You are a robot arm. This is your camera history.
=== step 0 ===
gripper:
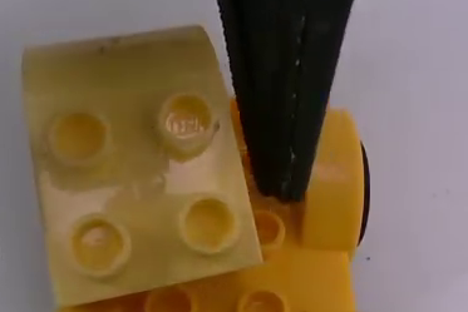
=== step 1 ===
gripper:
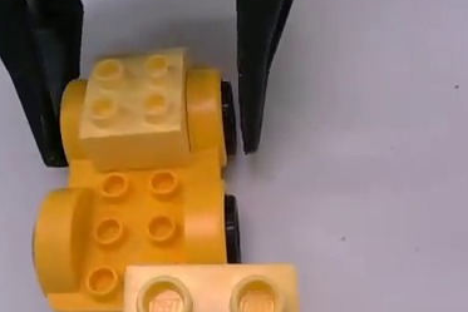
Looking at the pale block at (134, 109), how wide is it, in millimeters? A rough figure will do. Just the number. 31
